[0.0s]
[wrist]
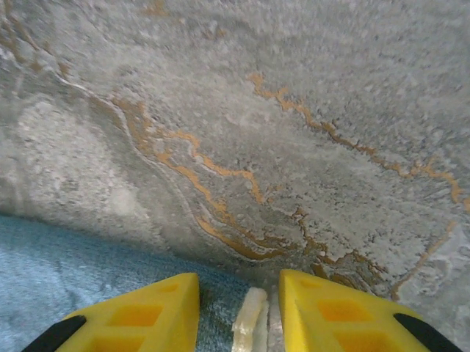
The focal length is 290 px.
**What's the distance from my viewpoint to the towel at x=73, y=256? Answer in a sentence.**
The z-distance from the camera to the towel at x=73, y=256 is 4.6 inches.

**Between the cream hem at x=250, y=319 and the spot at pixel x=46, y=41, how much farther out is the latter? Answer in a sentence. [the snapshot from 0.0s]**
The spot at pixel x=46, y=41 is farther from the camera than the cream hem at x=250, y=319 by 1.2 inches.

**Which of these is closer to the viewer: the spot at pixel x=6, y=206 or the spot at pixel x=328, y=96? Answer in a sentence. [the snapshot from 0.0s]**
Comparing how far the spot at pixel x=6, y=206 and the spot at pixel x=328, y=96 are from the camera, the nearer is the spot at pixel x=328, y=96.

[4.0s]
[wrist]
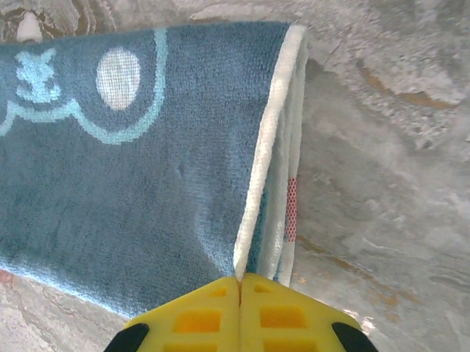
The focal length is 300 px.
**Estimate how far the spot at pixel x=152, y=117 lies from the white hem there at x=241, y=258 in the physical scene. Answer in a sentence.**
A straight line from the white hem there at x=241, y=258 to the spot at pixel x=152, y=117 would be 2.9 inches long.

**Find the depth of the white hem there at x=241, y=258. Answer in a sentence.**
Measured from the camera, the white hem there at x=241, y=258 is 3.8 inches away.

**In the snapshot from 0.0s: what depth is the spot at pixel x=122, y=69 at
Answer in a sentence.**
The distance between the lens and the spot at pixel x=122, y=69 is 4.3 inches.

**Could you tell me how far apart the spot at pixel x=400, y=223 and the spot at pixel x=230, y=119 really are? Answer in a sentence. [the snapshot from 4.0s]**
A string stretched from the spot at pixel x=400, y=223 to the spot at pixel x=230, y=119 would measure 3.1 inches.

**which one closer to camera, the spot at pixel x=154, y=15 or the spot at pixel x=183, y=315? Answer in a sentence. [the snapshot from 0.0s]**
In the depth comparison of the spot at pixel x=154, y=15 and the spot at pixel x=183, y=315, the closer one is the spot at pixel x=183, y=315.

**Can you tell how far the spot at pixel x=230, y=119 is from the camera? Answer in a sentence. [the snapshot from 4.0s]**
Judging by eye, the spot at pixel x=230, y=119 is 4.5 inches from the camera.

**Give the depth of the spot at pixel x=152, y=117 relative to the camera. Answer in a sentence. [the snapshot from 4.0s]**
Along the camera's viewing axis, the spot at pixel x=152, y=117 is 5.2 inches out.

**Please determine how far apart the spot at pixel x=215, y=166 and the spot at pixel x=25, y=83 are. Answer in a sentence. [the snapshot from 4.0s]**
The spot at pixel x=215, y=166 and the spot at pixel x=25, y=83 are 4.6 inches apart.

